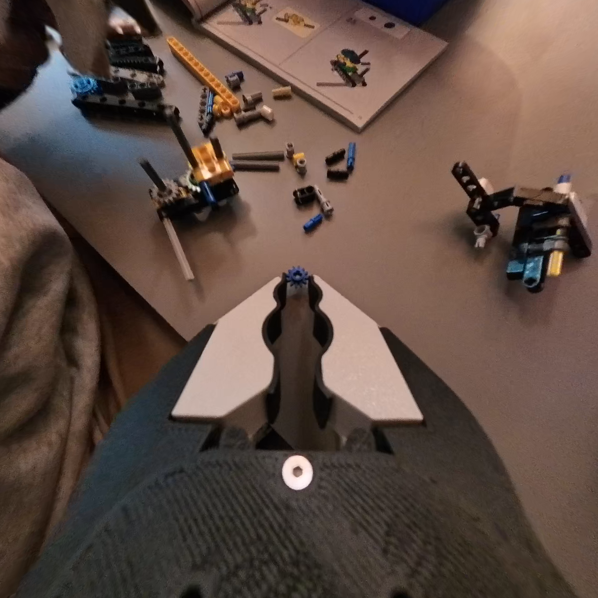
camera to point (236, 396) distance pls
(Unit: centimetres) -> About 6.8 cm
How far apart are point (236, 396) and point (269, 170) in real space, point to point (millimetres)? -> About 174 mm
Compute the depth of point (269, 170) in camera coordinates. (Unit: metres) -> About 0.191 m
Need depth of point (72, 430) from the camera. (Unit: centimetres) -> About 15.6 cm
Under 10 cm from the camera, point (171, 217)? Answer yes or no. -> No
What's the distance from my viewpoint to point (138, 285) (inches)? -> About 6.5 in
